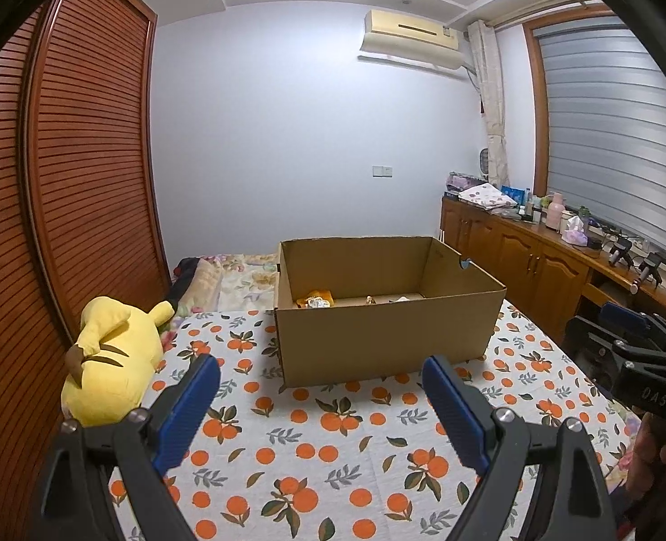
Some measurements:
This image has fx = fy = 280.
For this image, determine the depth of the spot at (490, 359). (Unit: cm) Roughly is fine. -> 37 cm.
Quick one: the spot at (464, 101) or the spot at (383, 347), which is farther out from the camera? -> The spot at (464, 101).
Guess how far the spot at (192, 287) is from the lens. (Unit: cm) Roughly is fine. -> 96 cm.
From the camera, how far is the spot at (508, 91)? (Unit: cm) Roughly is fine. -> 158 cm.
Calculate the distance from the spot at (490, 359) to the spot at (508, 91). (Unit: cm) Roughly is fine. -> 236 cm.
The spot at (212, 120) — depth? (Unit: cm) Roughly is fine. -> 177 cm.
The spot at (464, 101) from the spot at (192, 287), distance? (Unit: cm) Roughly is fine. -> 261 cm.
